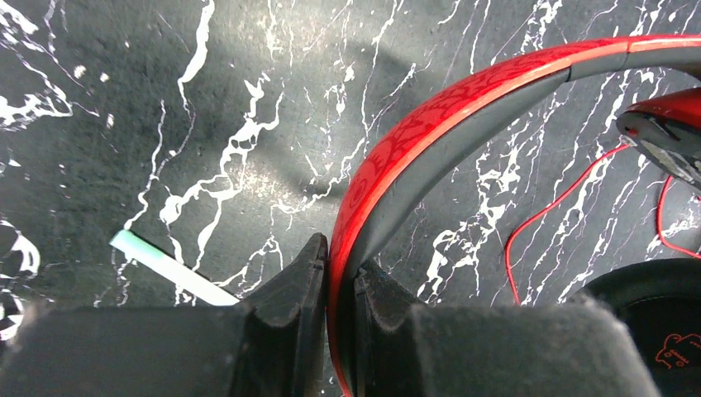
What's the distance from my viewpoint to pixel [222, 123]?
roughly 22.5 cm
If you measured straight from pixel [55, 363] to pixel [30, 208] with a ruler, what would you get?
roughly 24.3 cm
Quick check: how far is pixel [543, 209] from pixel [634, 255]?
roughly 17.1 cm
